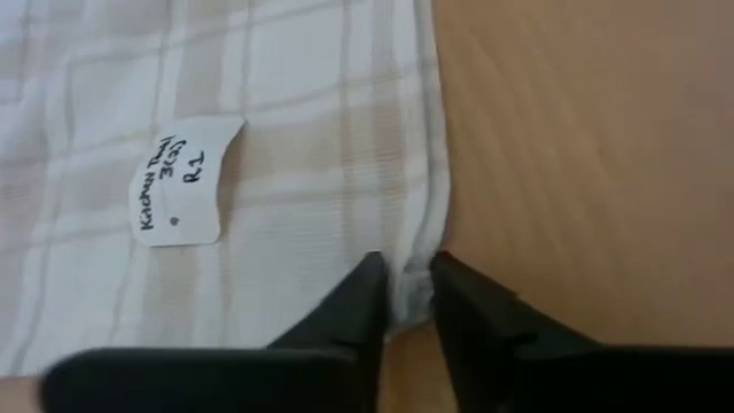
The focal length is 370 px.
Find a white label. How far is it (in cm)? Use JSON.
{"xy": [174, 211], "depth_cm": 12.2}
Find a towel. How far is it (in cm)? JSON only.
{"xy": [314, 67], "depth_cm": 12.8}
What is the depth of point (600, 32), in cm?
11.0
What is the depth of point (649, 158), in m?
0.099
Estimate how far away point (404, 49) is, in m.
0.120
